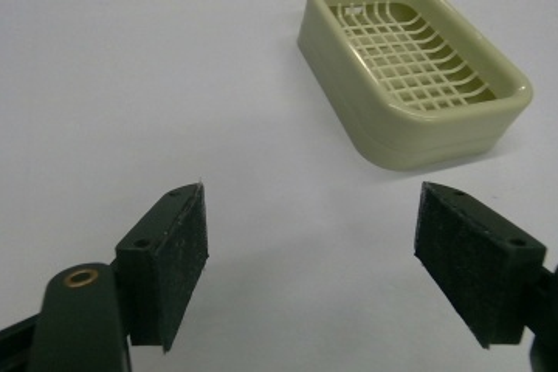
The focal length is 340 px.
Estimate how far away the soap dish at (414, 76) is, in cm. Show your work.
Physical size: about 10.2 cm
Opposite edges: (320, 85), (530, 85)
Apparent size = 530 - 320 = 210 px
Depth = focal length * physical size / apparent size = 340 * 10.2 / 210 = 16.5 cm
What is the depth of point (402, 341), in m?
0.12
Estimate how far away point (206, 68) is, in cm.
19.6
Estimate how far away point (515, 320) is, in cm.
6.9
